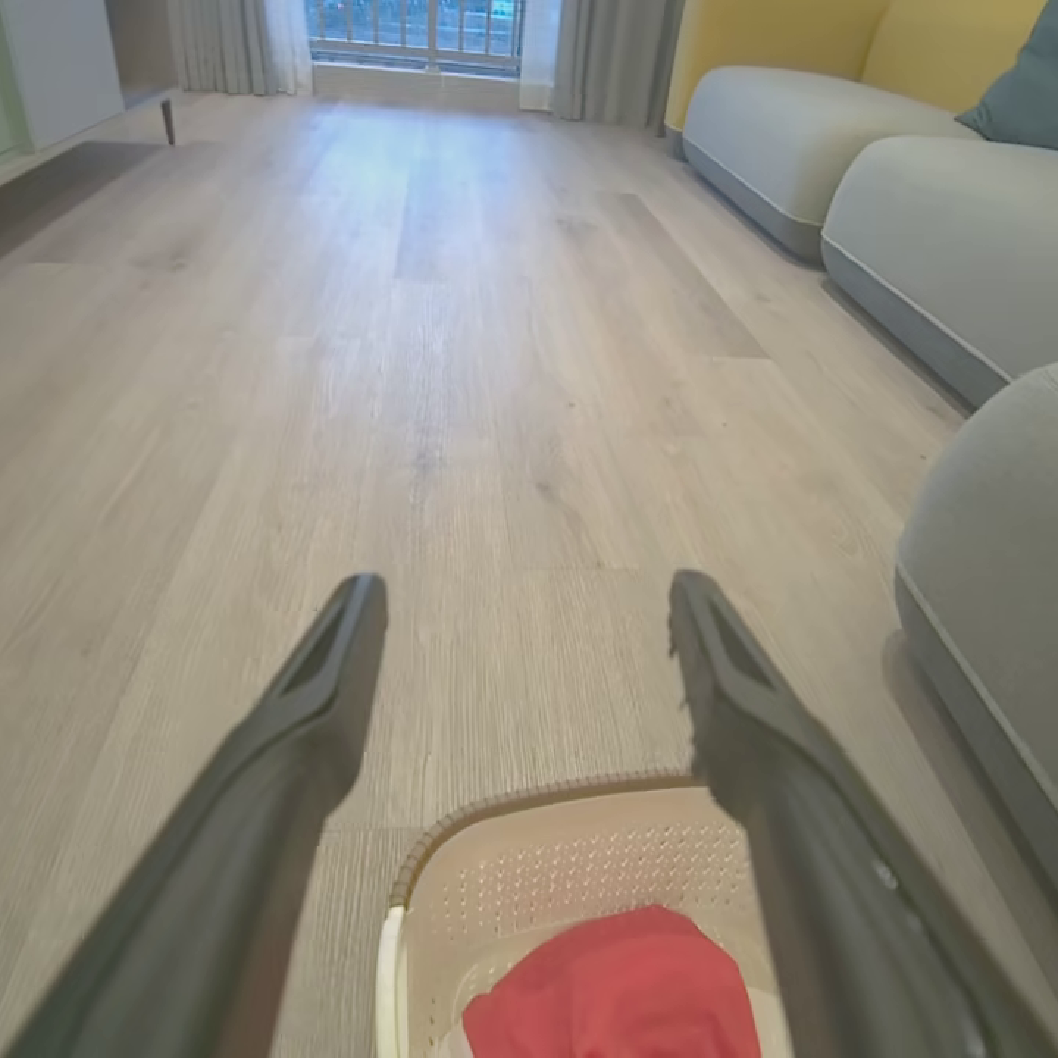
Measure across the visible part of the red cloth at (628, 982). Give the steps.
Physical size ≈ 14.8 cm
Endpoints: (498, 982), (742, 982)
Size in the image = 742 - 498 = 244 px
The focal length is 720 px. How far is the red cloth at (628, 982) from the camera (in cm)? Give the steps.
Depth = focal length * physical size / size in the image = 720 * 14.8 / 244 = 43.7 cm
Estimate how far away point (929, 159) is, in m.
1.371
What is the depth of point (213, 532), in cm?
81.1
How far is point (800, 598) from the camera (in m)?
0.818
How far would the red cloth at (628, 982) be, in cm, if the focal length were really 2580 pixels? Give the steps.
Depth = focal length * physical size / size in the image = 2580 * 14.8 / 244 = 156.5 cm
